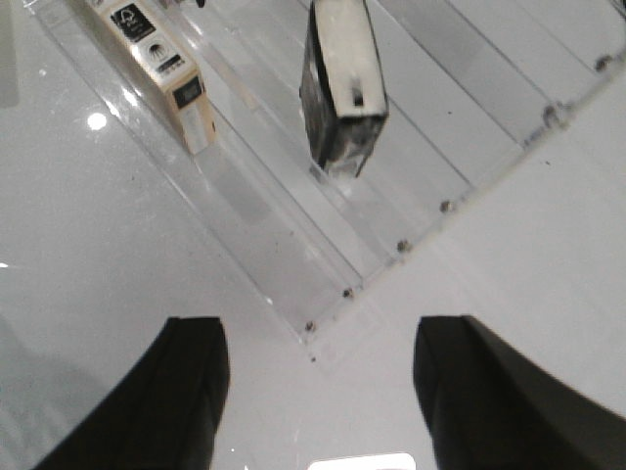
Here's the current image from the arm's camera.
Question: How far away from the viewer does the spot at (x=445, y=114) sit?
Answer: 14.3 inches

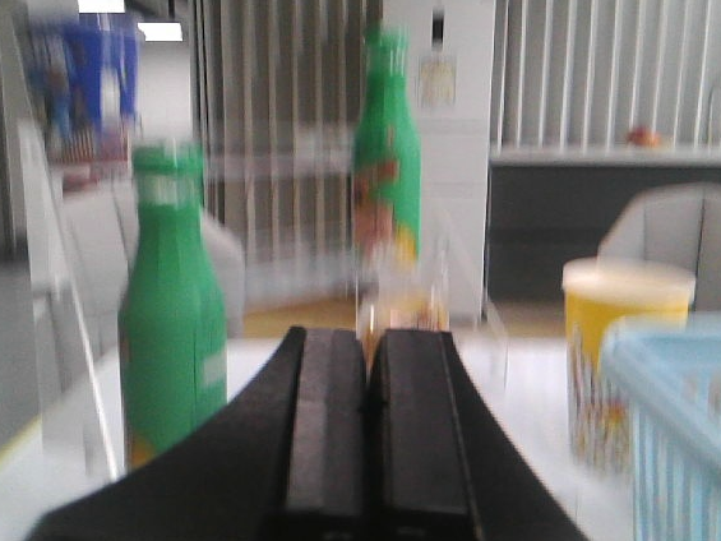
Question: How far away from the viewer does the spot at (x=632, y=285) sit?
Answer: 23.9 inches

